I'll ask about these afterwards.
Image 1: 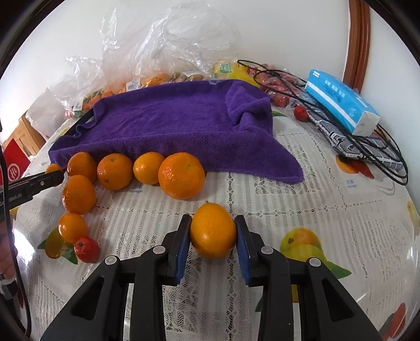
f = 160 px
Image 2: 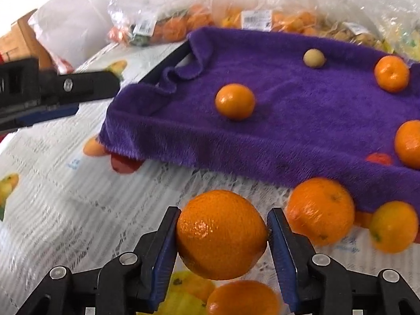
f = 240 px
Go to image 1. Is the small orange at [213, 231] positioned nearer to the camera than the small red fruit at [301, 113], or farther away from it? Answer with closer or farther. Closer
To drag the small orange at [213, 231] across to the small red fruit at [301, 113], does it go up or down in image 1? Up
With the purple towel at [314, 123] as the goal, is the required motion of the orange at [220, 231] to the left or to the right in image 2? Right
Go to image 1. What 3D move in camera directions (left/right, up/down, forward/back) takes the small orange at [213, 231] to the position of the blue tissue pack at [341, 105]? Right 22.3 cm, up 16.0 cm, forward 10.1 cm
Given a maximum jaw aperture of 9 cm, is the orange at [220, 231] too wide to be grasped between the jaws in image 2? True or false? False
